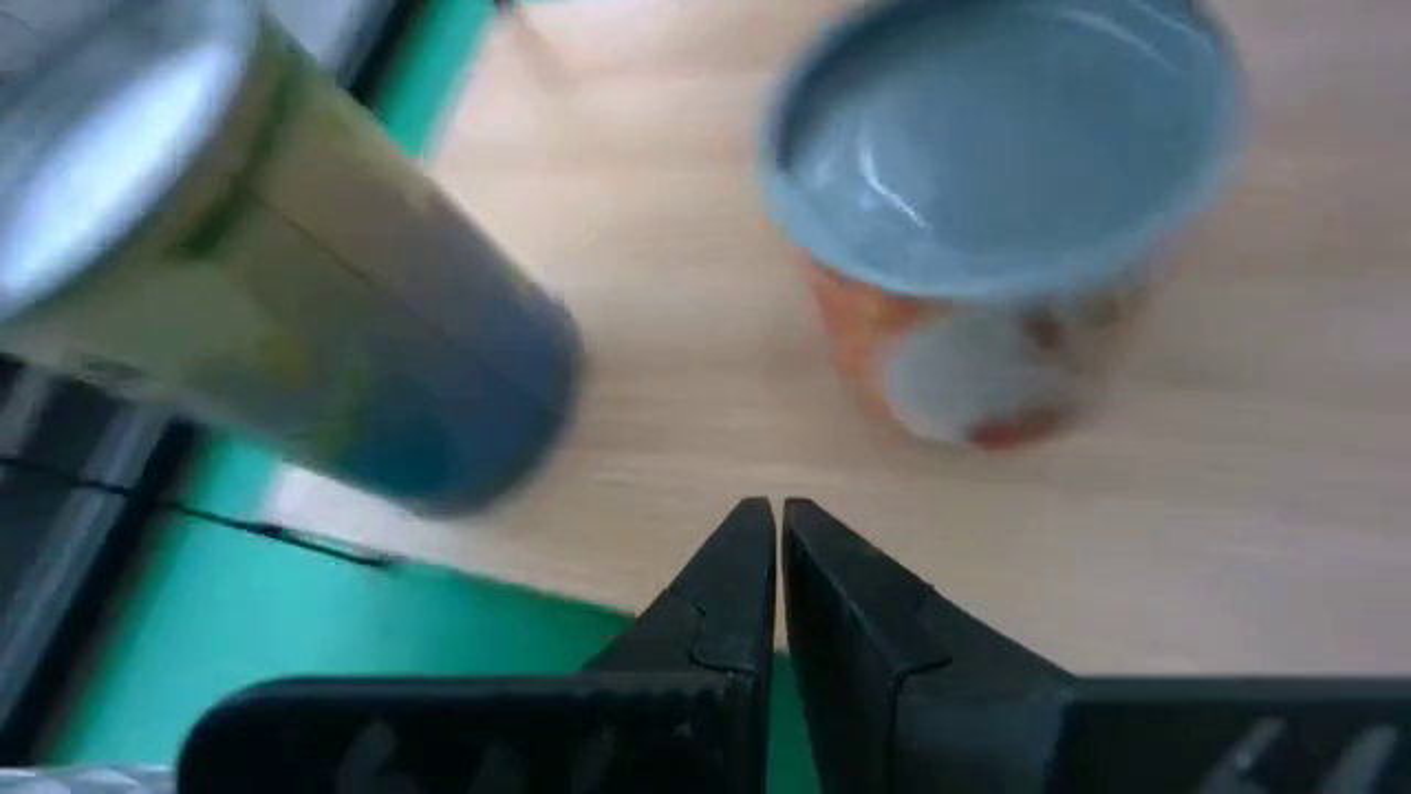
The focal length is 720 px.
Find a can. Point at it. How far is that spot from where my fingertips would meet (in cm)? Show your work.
Where the fingertips would meet: at (777, 528), depth ≈ 11.0 cm
Can: at (252, 276), depth ≈ 10.5 cm
Ahead = object depth - fingertip depth = 10.5 - 11.0 = -0.5 cm
Right of the fingertips ≈ -7.8 cm
Down from the fingertips ≈ -3.8 cm
Distance = √(ahead² + right² + down²) = √((-0.5)² + (-7.8)² + (-3.8)²) = 8.7 cm
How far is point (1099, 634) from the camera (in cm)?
11.8
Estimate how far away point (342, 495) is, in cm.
18.7
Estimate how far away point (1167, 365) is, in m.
0.132
